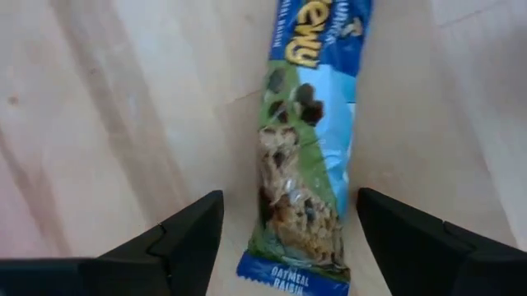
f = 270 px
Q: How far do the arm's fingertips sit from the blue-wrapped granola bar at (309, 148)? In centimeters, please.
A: about 3.3 cm
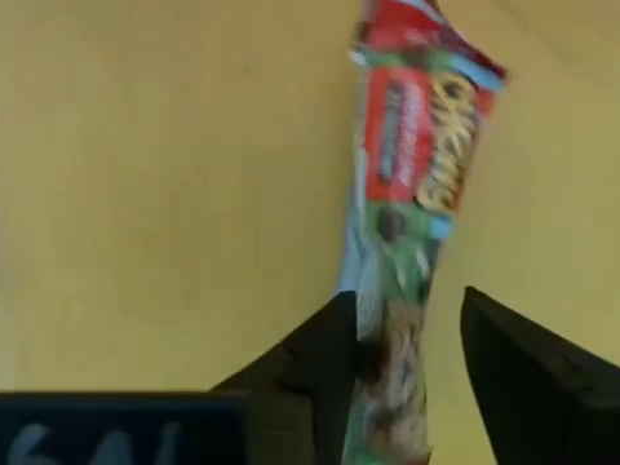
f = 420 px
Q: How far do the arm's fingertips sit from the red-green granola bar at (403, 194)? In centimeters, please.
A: about 3.5 cm
